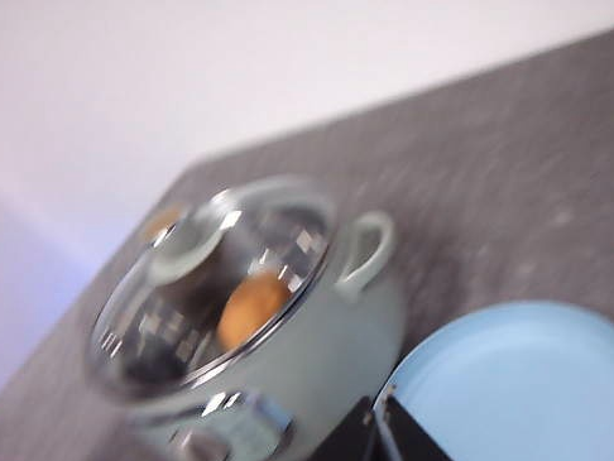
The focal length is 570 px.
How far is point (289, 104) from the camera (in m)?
0.945
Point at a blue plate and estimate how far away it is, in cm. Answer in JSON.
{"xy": [540, 397], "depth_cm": 39.6}
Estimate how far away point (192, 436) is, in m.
0.386
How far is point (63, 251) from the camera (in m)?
1.163
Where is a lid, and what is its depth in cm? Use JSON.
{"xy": [158, 341], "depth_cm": 50.6}
